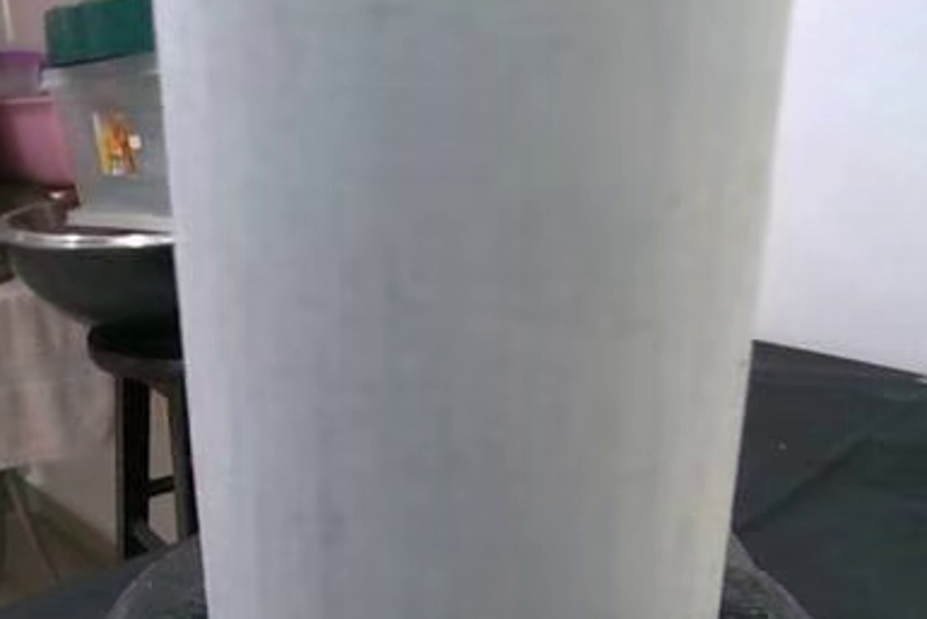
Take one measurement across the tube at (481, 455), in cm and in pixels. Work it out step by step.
Physical size ≈ 3.2 cm
Opposite edges: (198, 455), (737, 455)
Size in pixels = 737 - 198 = 539 px
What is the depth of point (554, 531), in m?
0.053
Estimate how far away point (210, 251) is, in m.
0.056
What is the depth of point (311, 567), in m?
0.055
